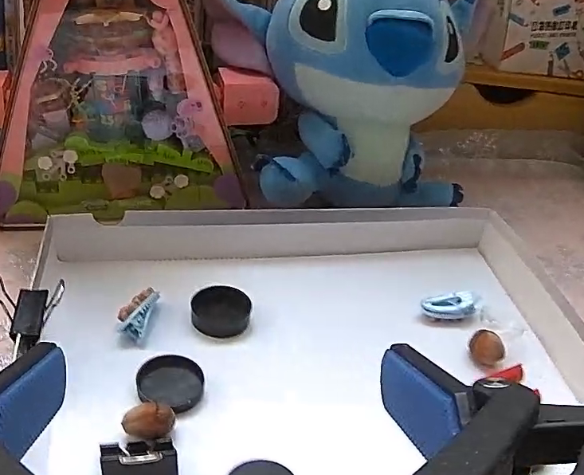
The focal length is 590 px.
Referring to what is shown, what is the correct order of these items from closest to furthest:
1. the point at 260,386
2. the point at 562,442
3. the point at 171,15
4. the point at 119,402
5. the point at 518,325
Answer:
1. the point at 562,442
2. the point at 119,402
3. the point at 260,386
4. the point at 171,15
5. the point at 518,325

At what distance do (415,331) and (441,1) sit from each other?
0.750ft

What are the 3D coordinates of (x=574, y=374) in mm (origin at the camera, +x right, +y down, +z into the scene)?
(168, 81, 318)

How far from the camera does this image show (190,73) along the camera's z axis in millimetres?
357

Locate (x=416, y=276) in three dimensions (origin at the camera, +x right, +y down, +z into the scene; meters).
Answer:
(0.083, 0.026, 0.390)

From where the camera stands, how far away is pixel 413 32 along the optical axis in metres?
0.367

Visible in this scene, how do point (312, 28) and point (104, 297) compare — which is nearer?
point (104, 297)

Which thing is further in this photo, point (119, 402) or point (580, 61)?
point (580, 61)

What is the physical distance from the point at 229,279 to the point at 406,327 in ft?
0.368

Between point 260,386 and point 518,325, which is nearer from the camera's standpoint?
point 260,386

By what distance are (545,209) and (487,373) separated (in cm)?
22.5

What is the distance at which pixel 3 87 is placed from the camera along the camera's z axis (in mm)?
375

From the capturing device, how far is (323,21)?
373 millimetres

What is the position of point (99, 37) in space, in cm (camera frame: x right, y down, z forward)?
(-12.1, -12.7, 34.8)

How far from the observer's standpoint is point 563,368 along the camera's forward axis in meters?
0.327

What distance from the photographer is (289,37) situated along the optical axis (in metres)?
0.386

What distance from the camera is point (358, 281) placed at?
14.95 inches

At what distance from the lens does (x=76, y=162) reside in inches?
14.95

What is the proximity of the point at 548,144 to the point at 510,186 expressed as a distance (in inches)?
3.77

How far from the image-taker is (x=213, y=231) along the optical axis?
0.374 m

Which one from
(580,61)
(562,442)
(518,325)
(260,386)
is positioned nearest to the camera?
(562,442)

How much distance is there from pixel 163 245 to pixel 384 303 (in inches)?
5.63

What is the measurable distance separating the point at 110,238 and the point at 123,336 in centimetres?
7.5
